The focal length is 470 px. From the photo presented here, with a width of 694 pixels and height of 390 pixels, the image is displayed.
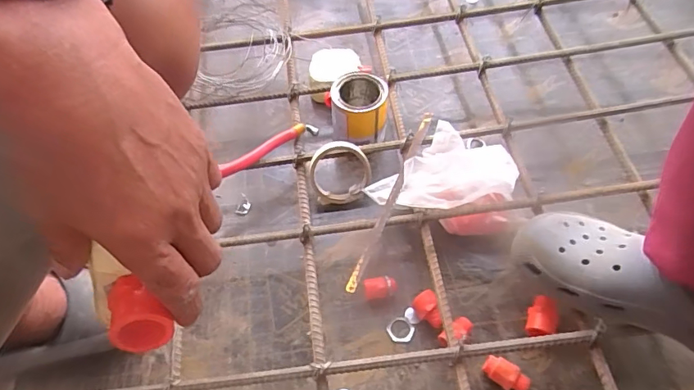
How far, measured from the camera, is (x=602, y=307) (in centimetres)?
52.5

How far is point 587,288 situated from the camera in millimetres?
520

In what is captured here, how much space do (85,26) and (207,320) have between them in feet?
1.583

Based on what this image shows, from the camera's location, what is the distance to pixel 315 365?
514 mm

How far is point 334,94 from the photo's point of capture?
0.713 metres

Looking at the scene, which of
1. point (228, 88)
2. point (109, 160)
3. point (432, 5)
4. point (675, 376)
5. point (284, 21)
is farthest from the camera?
point (432, 5)

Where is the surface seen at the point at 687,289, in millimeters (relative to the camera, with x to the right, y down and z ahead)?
(309, 87, 445)

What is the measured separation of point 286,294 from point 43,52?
1.599 feet

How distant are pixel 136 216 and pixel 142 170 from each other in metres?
0.022

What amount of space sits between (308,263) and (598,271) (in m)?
0.335

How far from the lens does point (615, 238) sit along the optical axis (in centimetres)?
55.5

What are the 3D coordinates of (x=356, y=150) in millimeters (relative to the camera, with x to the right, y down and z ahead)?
(11, -64, 675)

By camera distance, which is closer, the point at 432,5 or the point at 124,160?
the point at 124,160

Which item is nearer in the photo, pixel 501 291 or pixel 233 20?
pixel 501 291

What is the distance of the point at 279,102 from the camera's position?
2.708 ft

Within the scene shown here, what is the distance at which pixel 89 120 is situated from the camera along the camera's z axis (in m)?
0.194

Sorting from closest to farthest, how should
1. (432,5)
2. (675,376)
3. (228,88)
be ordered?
(675,376) < (228,88) < (432,5)

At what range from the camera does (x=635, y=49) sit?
900mm

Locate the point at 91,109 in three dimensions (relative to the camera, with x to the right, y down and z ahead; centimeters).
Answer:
(-10.9, -3.6, 19.4)

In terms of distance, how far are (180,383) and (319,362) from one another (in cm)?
15.6

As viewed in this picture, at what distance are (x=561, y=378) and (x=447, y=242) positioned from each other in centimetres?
20.9

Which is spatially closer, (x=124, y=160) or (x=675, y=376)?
(x=124, y=160)

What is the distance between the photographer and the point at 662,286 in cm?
47.0
